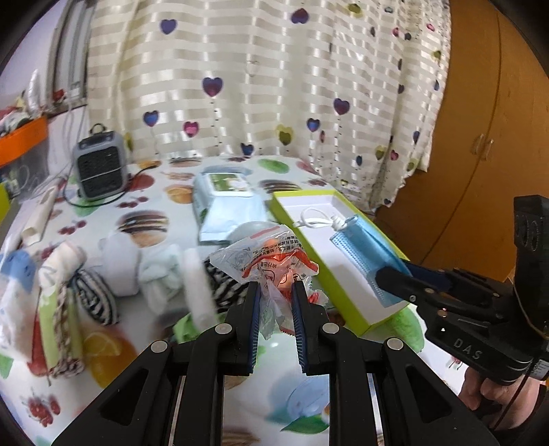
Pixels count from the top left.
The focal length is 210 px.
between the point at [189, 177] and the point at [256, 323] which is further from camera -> the point at [189, 177]
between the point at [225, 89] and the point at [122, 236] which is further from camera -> the point at [225, 89]
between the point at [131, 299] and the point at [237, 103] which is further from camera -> the point at [237, 103]
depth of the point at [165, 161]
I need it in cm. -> 51.0 cm
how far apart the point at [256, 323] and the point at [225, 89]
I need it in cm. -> 63.4 cm
